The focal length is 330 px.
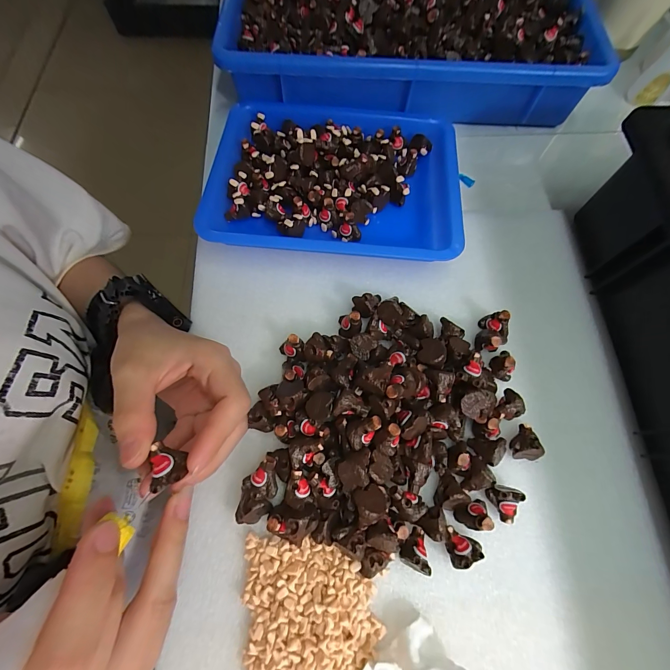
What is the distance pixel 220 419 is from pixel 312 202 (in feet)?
0.646

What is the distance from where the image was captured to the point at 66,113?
146.4 cm

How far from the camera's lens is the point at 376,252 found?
256 millimetres

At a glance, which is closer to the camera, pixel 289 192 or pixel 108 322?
pixel 108 322

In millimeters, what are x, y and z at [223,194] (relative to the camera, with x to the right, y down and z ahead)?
(-98, -124, 285)

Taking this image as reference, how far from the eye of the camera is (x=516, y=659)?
0.195m

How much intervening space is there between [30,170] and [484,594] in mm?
452

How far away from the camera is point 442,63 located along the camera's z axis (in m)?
0.283

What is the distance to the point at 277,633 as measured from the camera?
7.37 inches

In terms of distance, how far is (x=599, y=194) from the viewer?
11.07 inches

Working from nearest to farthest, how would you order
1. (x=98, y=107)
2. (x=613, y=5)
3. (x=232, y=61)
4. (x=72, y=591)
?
1. (x=72, y=591)
2. (x=232, y=61)
3. (x=613, y=5)
4. (x=98, y=107)

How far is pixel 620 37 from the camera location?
369mm

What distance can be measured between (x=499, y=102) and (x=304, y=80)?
191mm

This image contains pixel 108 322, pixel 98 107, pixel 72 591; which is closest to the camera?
pixel 72 591

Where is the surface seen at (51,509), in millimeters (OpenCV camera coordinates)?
(-188, 116, 216)

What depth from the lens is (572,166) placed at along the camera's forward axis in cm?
39.7

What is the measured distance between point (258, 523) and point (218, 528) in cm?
2.6

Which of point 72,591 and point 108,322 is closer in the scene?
point 72,591

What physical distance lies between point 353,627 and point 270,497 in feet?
0.281

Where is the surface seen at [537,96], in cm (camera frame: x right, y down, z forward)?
(19.4, -22.8, 31.2)

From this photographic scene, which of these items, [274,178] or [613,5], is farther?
[613,5]

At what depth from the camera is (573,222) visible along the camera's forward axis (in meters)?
0.307

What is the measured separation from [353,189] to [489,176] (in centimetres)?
22.3
